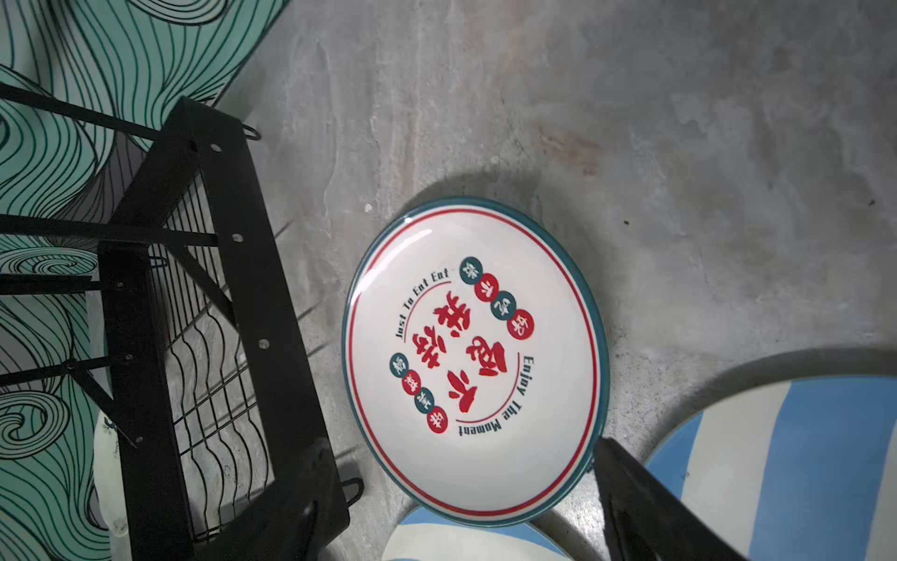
The remaining forward travel before the fingers are even with the plate at 474,347 is 11.9 cm.
The lateral offset of the plate at 474,347 from the gripper fingertips is 1.2 cm right.
